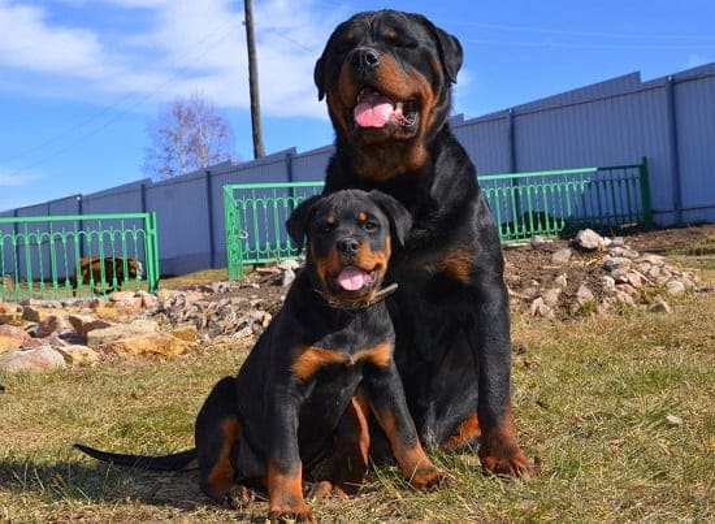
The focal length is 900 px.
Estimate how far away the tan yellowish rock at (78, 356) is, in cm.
804.7
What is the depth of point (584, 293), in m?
8.664
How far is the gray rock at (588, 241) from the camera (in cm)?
1094.5
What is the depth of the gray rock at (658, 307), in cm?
840.6
